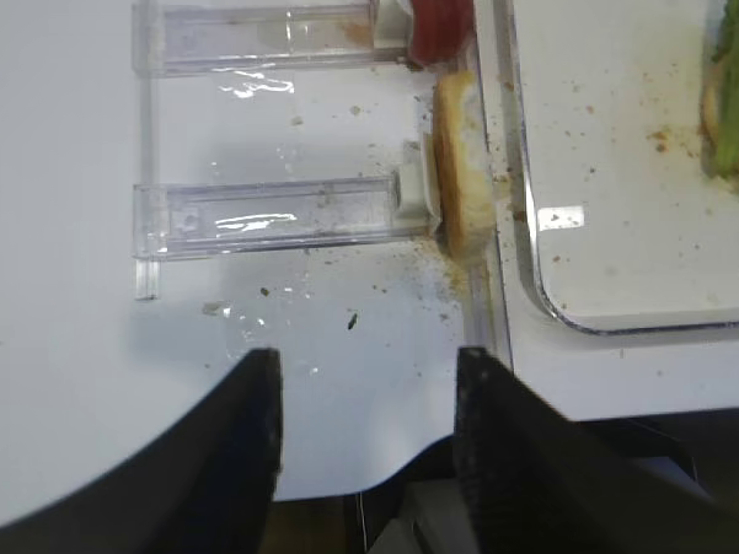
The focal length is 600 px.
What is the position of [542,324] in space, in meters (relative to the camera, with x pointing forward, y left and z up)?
(0.315, -0.090, -0.025)

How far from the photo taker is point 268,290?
0.311m

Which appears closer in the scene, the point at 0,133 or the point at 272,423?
the point at 272,423

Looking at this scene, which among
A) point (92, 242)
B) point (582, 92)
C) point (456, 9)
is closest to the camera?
point (456, 9)

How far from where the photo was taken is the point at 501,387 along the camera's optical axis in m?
0.098

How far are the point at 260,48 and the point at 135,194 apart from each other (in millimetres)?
105

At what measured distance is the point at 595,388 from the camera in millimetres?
312

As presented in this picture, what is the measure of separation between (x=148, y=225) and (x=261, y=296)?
0.229 ft

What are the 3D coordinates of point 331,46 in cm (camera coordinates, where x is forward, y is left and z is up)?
(33.0, 2.1, 12.8)

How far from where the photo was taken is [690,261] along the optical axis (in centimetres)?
32.1

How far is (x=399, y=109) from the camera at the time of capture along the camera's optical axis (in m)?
0.327

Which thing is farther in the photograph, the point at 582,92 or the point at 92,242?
the point at 582,92

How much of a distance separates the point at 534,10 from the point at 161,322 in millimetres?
265

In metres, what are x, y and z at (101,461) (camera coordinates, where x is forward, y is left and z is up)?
(0.296, 0.129, -0.089)

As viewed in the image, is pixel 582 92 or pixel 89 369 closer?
pixel 89 369

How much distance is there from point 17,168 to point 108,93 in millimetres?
61

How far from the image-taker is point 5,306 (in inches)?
11.96

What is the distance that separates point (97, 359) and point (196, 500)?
26.2 centimetres

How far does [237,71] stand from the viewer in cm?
32.6

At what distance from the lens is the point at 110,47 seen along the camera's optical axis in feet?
1.066

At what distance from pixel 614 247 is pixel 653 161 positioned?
0.053 m

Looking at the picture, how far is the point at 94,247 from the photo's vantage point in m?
0.310

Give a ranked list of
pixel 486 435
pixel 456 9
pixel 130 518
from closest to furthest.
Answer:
1. pixel 130 518
2. pixel 486 435
3. pixel 456 9
